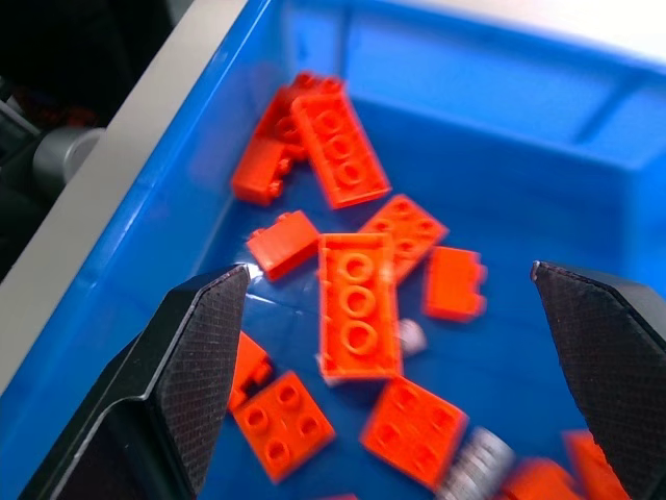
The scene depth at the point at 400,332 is 17.7 centimetres.
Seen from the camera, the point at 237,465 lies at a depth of 15.7 centimetres.
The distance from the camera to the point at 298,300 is 18.8 centimetres.
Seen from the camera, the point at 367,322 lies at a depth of 16.9 centimetres.
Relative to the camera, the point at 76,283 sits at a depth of 12.5 centimetres.
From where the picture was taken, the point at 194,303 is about 7.2 centimetres away.
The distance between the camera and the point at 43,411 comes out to 11.6 centimetres.
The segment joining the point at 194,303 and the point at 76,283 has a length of 7.5 centimetres.
